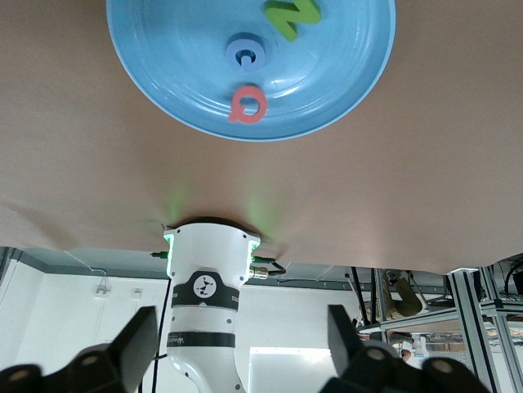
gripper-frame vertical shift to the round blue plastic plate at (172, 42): 0.168 m up
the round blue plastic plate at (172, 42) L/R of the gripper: left
